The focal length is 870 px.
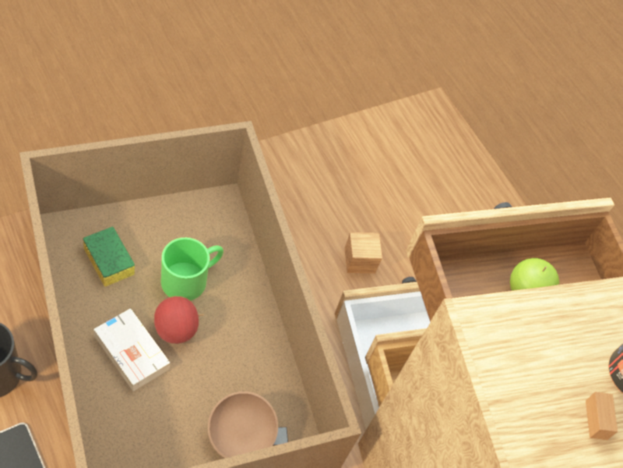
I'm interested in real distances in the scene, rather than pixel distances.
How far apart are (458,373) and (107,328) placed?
669 millimetres

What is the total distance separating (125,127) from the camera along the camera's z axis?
9.476 ft

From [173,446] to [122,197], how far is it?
48.2 centimetres

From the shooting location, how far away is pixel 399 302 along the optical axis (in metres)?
1.537

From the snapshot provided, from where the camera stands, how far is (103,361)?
1.451 meters

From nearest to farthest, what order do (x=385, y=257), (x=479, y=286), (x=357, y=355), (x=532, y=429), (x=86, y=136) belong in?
(x=532, y=429), (x=479, y=286), (x=357, y=355), (x=385, y=257), (x=86, y=136)

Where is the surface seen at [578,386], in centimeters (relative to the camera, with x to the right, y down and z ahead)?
(30.7, 17.5, 100.8)

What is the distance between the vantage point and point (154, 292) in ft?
5.041

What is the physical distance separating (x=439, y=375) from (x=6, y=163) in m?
2.033

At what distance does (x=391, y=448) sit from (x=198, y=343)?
39.8 cm

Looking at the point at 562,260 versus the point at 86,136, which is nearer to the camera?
the point at 562,260

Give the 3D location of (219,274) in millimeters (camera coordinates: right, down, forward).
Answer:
(-166, 74, 1578)

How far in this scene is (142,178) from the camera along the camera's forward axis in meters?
1.589

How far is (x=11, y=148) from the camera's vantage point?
2768 millimetres

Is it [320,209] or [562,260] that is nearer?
[562,260]

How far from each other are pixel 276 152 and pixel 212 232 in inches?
9.30

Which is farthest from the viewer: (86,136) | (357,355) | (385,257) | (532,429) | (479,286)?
(86,136)

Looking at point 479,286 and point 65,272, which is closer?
point 479,286

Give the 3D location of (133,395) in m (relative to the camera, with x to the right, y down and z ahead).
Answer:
(-0.291, 0.263, 1.428)

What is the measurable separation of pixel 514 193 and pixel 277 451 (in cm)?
82.5

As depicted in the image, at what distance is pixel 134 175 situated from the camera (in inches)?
62.01

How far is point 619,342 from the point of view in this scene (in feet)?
3.447

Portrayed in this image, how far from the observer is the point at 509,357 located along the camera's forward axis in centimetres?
101.4
